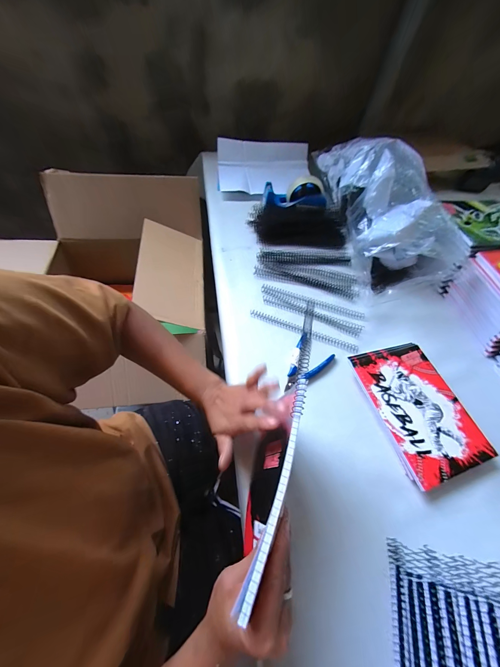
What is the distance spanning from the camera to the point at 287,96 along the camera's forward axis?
846 millimetres

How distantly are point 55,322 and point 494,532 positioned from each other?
590 mm

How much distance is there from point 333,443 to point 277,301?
0.944 feet

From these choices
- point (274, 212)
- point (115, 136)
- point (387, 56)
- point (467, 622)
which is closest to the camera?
point (467, 622)

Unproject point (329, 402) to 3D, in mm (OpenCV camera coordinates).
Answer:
(132, 115, 420)

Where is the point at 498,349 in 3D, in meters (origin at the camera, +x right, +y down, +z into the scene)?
(0.487, 0.031, 0.496)

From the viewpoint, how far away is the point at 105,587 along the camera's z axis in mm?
220

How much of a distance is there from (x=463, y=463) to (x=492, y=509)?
0.223 feet

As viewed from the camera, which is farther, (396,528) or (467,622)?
(396,528)

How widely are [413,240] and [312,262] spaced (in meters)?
0.20

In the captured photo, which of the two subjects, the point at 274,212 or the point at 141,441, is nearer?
the point at 141,441

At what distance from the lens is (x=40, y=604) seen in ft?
0.55

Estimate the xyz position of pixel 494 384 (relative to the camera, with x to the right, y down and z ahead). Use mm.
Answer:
(459, 96, 475)

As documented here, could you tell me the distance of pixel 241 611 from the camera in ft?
0.60

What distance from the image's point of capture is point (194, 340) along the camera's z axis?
0.61 meters

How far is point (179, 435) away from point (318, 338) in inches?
13.10

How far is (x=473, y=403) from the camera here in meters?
0.46

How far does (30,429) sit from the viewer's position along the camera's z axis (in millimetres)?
184

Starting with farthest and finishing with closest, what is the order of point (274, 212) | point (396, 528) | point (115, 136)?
point (115, 136)
point (274, 212)
point (396, 528)

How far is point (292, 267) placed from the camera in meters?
0.59

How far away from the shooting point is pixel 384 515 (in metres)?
0.35

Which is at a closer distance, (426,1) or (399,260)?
(399,260)

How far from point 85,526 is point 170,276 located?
1.868 feet
